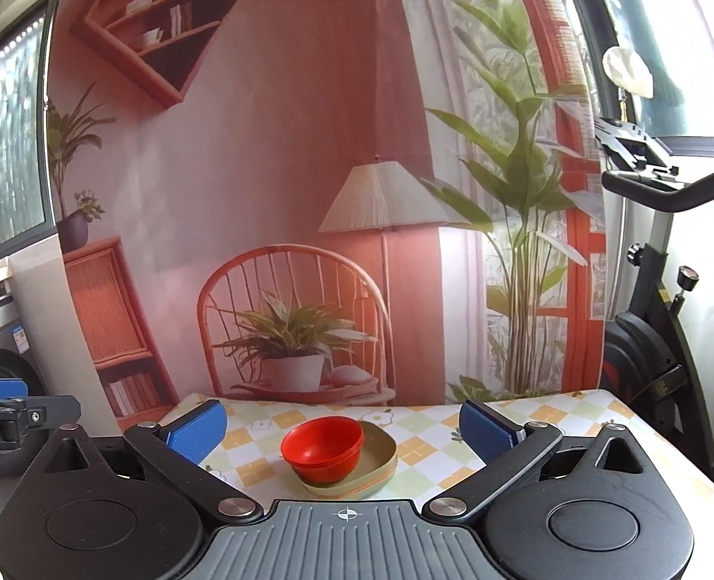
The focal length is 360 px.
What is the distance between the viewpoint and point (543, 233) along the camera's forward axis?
659 millimetres

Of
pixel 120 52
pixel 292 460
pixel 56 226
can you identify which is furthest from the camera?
pixel 56 226

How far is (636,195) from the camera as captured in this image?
428mm

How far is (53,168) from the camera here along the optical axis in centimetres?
59.7

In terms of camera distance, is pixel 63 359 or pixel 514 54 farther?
pixel 63 359

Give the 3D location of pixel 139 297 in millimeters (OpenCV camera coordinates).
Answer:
(-489, 10, 703)

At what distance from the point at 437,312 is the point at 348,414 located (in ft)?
0.884

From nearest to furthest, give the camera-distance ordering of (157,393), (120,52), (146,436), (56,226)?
1. (146,436)
2. (120,52)
3. (56,226)
4. (157,393)

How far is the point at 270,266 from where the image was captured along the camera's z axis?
2.266 feet

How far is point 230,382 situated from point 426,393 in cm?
45.7

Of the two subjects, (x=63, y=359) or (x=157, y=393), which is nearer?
(x=157, y=393)

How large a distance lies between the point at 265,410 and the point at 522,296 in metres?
0.583

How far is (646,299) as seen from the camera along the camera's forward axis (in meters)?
0.635

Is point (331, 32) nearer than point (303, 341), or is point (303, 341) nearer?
point (331, 32)

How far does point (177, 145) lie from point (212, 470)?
612 mm

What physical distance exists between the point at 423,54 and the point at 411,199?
29.6cm

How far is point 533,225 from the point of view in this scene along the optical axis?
2.157 ft

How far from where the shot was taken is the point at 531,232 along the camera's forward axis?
0.661 m

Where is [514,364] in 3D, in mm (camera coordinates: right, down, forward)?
(351, 159, 732)

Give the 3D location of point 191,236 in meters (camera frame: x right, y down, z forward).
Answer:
(-0.330, -0.111, 0.665)

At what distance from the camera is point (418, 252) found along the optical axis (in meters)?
0.683

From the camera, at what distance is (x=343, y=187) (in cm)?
64.4

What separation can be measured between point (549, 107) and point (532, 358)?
1.779ft
